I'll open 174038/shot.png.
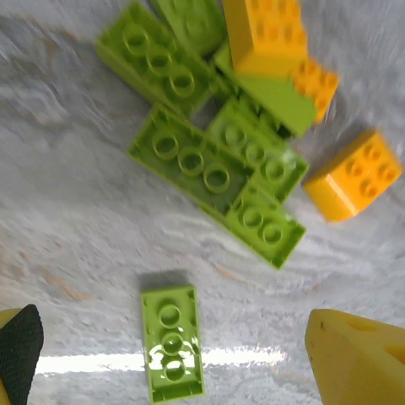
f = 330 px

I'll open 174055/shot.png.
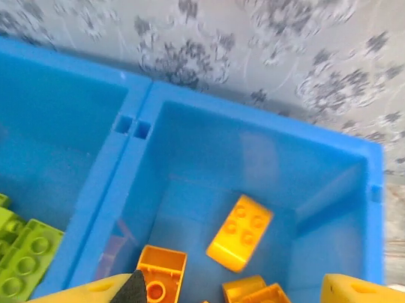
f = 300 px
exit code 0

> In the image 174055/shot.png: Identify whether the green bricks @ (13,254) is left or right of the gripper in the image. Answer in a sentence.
Pretty sure it's left.
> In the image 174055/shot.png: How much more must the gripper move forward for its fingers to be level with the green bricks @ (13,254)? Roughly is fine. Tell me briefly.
Approx. 101 mm.
